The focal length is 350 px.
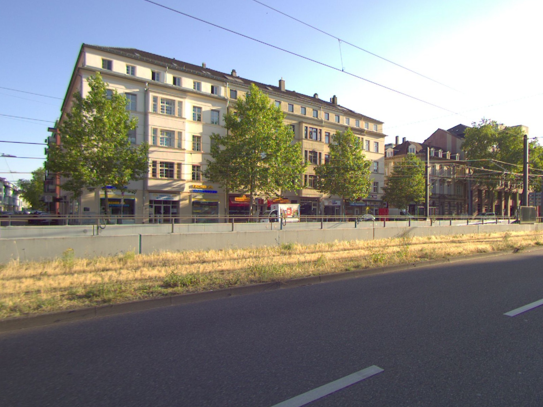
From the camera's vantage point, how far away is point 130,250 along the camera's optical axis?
28.8 feet

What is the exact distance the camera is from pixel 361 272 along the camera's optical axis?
7522 millimetres

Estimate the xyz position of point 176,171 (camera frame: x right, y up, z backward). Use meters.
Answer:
(-11.03, 3.50, -40.40)

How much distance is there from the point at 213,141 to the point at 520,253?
36.5 metres

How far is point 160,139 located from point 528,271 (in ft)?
149

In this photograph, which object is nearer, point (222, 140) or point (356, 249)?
point (356, 249)

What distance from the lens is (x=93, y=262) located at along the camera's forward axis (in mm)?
8037

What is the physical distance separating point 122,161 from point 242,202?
18.5 meters

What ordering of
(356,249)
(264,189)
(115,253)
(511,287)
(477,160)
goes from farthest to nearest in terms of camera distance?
1. (477,160)
2. (264,189)
3. (356,249)
4. (115,253)
5. (511,287)

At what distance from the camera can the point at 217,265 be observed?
766 cm

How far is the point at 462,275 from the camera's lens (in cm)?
744

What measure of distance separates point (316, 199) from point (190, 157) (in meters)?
20.5

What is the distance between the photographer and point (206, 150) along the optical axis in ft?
139

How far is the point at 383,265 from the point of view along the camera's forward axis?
8126 millimetres

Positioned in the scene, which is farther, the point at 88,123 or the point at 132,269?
the point at 88,123

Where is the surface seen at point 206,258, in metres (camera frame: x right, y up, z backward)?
(-1.70, -1.41, -9.18)

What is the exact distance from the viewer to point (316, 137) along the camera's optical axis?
51.4 meters

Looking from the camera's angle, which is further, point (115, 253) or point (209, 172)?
point (209, 172)

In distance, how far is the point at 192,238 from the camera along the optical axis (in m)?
10.5

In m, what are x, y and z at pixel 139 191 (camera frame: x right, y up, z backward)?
(-14.25, 1.26, -37.78)

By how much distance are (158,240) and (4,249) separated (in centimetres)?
340

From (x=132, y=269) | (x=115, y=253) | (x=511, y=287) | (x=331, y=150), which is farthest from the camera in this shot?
(x=331, y=150)

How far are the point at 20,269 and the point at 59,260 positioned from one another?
3.20ft
